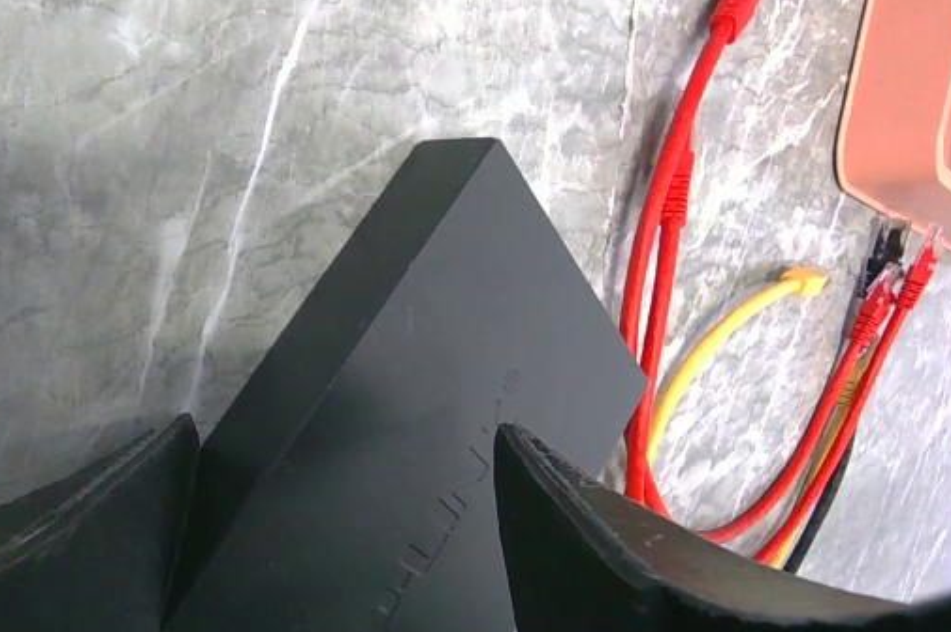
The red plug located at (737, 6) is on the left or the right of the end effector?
right

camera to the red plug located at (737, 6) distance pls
23.8 cm

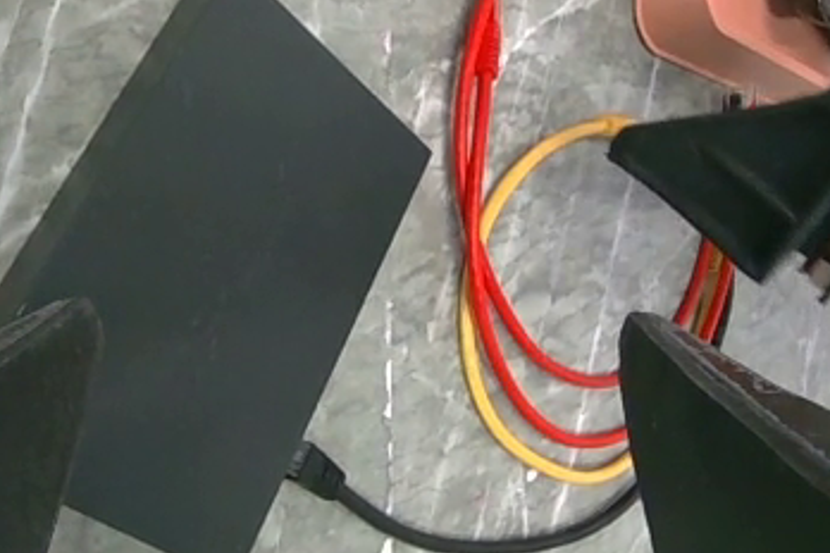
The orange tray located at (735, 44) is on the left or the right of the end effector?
right

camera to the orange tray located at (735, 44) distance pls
47.4 cm

